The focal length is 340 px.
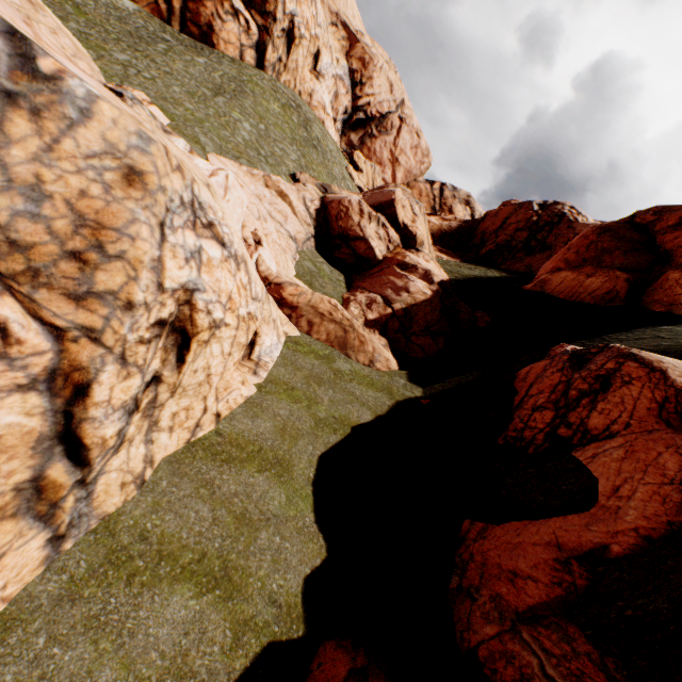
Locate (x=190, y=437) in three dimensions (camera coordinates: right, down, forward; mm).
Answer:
(-4000, 2559, 9047)

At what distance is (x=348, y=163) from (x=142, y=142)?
5430 centimetres

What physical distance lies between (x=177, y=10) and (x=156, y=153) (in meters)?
40.4

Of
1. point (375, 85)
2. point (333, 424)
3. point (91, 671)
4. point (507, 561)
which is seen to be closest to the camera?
point (91, 671)

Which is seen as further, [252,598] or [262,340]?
[262,340]

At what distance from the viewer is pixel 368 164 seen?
5559 centimetres

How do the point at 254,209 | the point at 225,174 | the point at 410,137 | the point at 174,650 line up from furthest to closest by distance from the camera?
the point at 410,137 → the point at 254,209 → the point at 225,174 → the point at 174,650

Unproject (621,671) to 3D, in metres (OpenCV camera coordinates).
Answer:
(5.03, 5.93, 6.11)

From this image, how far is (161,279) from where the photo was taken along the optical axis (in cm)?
648

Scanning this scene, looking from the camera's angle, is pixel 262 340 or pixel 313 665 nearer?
pixel 313 665

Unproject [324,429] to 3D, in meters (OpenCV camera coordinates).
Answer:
(-0.57, 3.08, 11.79)

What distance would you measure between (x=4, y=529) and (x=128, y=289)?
415 centimetres

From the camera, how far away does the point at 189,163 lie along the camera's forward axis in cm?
855

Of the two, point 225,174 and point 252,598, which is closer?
point 252,598

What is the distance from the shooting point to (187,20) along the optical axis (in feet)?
109

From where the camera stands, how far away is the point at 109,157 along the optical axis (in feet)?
19.5

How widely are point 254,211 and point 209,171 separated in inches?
234

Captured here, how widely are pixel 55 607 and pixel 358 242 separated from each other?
22772 mm

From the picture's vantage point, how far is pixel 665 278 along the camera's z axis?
1922 cm

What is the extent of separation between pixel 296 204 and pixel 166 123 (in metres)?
8.62

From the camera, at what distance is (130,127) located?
615 centimetres

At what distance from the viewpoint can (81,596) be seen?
598 cm

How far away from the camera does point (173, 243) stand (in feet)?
22.0
